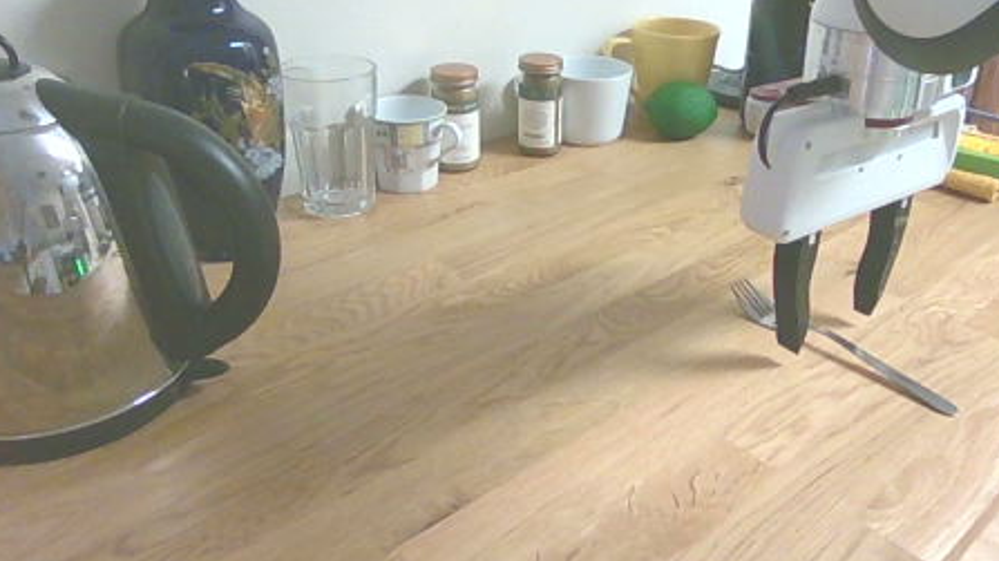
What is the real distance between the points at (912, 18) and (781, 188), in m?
0.144
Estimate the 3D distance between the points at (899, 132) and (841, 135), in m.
0.071
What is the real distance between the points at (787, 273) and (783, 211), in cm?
7.6
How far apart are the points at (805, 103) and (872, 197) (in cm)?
10.0
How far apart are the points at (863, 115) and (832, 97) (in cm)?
2.4
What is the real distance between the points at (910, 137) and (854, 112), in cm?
7.9
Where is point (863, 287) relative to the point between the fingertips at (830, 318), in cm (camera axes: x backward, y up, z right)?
-2.0, 2.1, 3.1
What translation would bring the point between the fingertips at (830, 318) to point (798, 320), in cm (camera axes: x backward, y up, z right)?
4.3, 0.4, -3.3
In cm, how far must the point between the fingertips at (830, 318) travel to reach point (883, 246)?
6.5
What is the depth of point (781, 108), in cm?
51.8
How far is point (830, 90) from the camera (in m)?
0.540
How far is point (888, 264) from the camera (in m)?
0.649
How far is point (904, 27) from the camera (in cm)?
41.3
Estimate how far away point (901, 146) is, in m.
0.592
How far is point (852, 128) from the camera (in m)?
0.547
